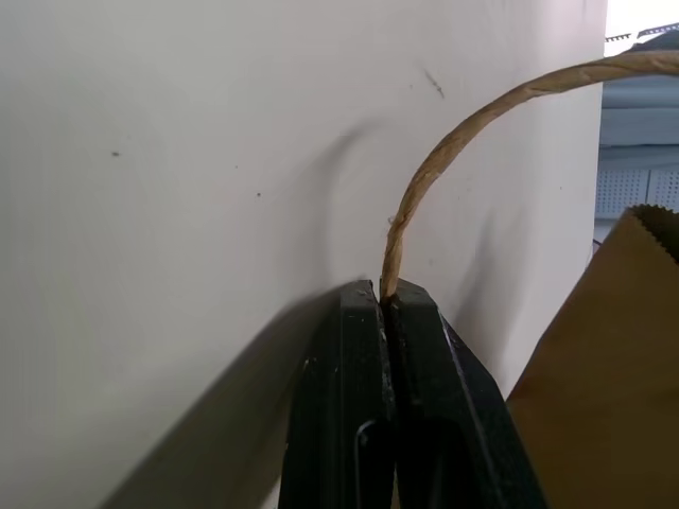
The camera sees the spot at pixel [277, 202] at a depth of 81 mm.
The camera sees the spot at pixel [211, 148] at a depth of 69 mm.
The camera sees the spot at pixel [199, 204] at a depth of 68 mm.
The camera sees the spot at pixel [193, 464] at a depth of 72 mm.
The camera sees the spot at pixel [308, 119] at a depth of 85 mm.
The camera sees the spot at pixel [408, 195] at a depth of 90 mm.
